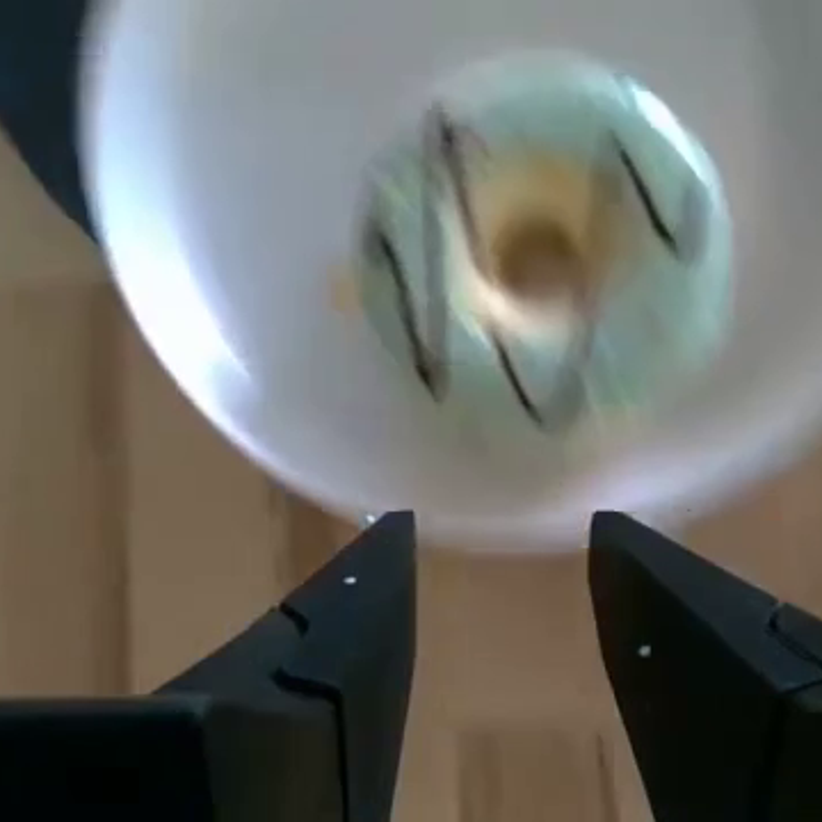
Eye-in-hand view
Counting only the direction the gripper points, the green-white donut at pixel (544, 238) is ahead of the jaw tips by 6 cm.
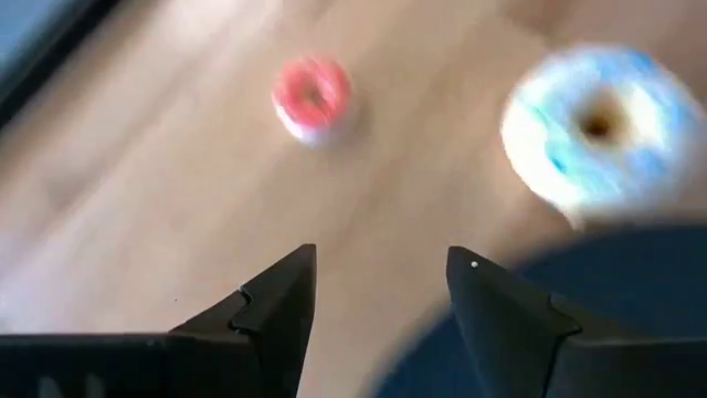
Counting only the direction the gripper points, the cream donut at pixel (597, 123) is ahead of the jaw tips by 8 cm.
